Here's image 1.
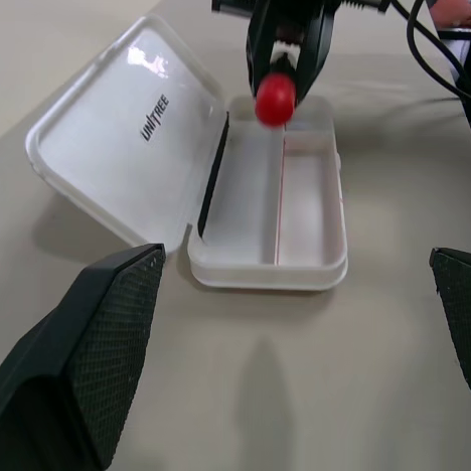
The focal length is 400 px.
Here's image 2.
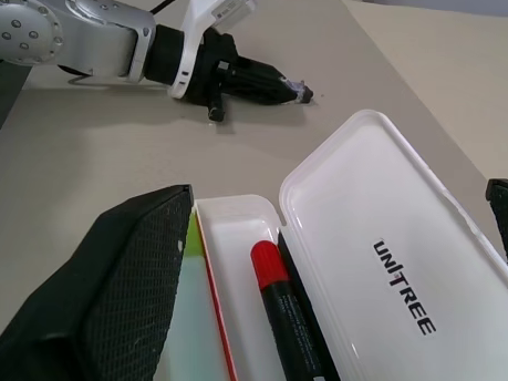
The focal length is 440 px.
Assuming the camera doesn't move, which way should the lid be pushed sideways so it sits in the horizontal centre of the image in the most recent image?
Left.

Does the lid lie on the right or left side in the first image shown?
Left.

